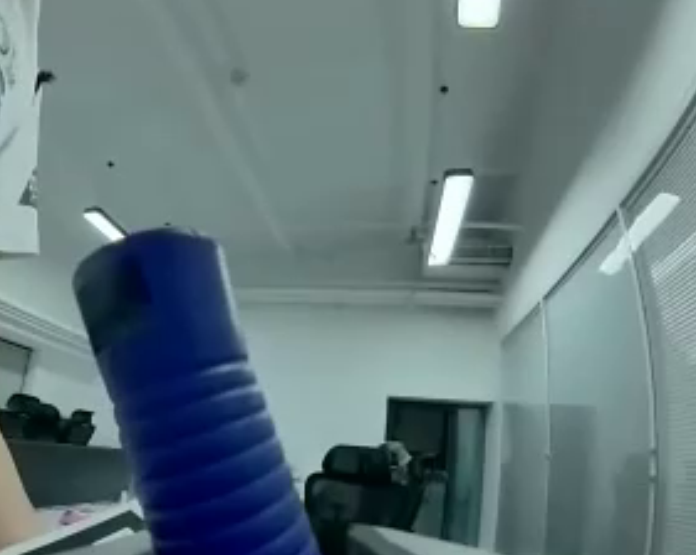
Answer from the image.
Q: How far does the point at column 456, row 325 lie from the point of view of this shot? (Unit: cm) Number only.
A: 447
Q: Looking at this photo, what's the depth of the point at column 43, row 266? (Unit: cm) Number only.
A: 365
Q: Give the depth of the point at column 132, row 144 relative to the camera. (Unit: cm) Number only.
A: 291
